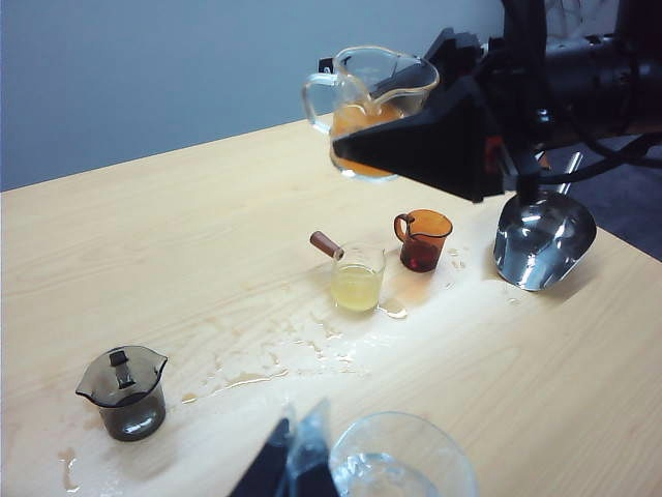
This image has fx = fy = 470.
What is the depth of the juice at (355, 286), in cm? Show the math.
True span ~ 5.7 cm
Opposite edges: (331, 282), (379, 291)
Apparent span = sqrt((379 - 331)**2 + (291 - 282)**2) = 49 px
Distance = focal length * true span / apparent span = 470 * 5.7 / 49 = 54.7 cm
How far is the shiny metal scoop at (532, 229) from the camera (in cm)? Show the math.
True span ~ 13.0 cm
Opposite edges: (509, 200), (568, 272)
Apparent span = sqrt((568 - 509)**2 + (272 - 200)**2) = 93 px
Distance = focal length * true span / apparent span = 470 * 13.0 / 93 = 65.7 cm
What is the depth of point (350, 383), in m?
0.466
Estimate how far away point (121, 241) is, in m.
0.591
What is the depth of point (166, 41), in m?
1.731
